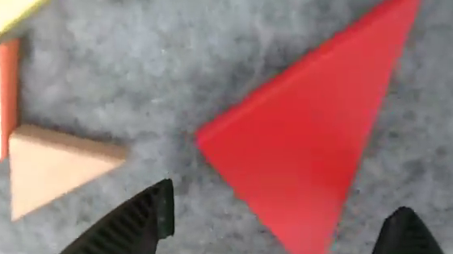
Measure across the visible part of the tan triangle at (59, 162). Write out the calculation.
True span ≈ 2.1 cm
Edge pixels: (40, 127), (73, 189)
Apparent span = √((73 - 40)² + (189 - 127)²) = 70 px
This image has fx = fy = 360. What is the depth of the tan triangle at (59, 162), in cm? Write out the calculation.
Depth = focal length · true span / apparent span = 360 · 2.1 / 70 = 10.8 cm
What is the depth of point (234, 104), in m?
0.108
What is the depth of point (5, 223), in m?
0.129
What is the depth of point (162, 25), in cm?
9.9
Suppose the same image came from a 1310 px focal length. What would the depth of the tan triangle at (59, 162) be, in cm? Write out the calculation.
Depth = focal length · true span / apparent span = 1310 · 2.1 / 70 = 39.3 cm
